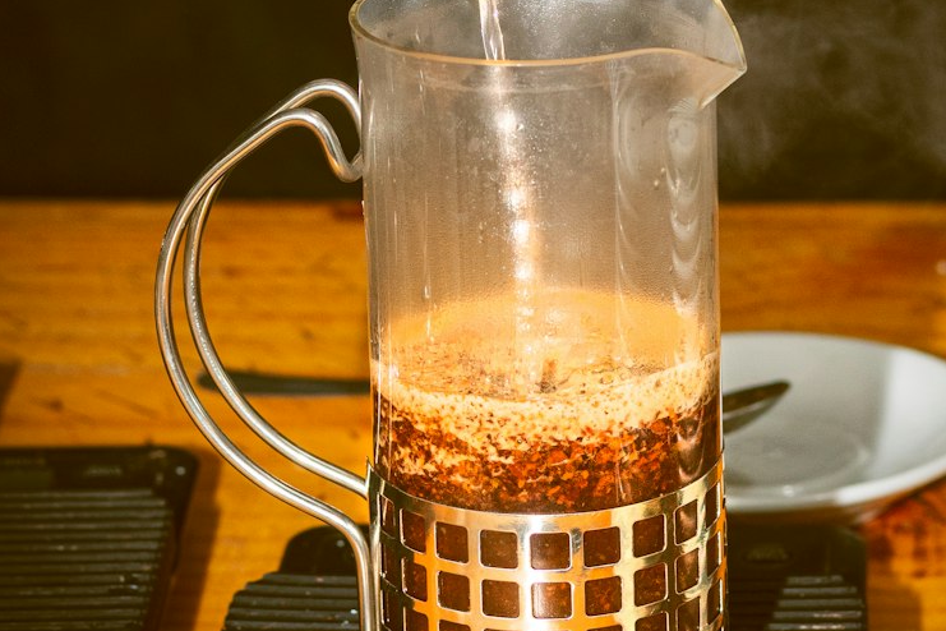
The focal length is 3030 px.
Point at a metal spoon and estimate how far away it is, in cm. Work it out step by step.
Position in the image: (289, 383)
Edge pixels: (202, 383), (776, 400)
Size in pixels = sqrt((776 - 202)^2 + (400 - 383)^2) = 574 px
True size: about 17.0 cm
Distance = focal length * true size / size in pixels = 3030 * 17.0 / 574 = 89.7 cm
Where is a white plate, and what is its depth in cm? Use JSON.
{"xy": [847, 423], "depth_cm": 89.1}
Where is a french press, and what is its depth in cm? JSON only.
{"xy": [524, 385], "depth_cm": 66.4}
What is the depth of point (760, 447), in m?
0.878
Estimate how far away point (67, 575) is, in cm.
76.3
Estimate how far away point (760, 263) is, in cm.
103.7
